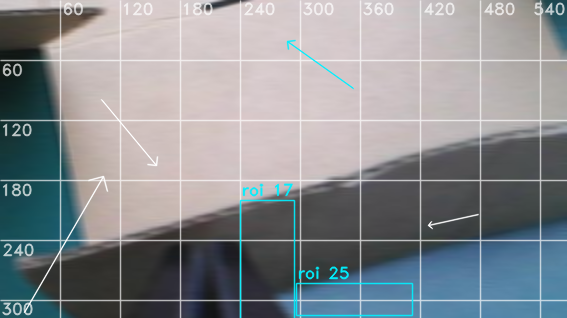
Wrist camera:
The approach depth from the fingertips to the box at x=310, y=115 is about 5 inches.
